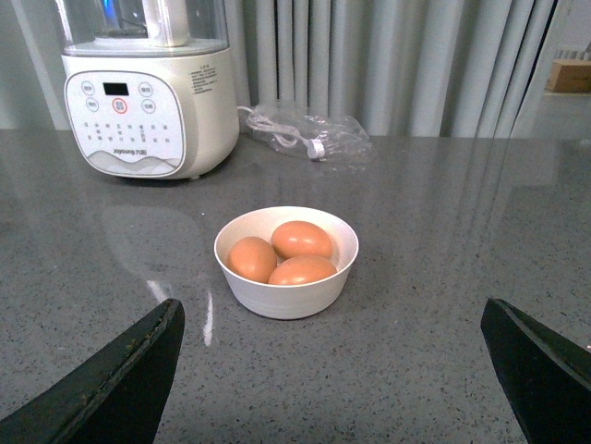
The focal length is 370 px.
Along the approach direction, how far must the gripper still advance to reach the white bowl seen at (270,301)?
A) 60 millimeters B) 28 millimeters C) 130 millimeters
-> C
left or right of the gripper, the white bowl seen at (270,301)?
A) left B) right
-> A
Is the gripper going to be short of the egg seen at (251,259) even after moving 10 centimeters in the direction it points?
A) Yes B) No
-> A
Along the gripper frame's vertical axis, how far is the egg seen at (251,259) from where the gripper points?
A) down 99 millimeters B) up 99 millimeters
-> A
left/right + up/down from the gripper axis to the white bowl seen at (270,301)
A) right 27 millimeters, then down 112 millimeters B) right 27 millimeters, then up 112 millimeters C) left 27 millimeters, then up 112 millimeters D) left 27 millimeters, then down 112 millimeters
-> D
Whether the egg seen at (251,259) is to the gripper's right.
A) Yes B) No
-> B
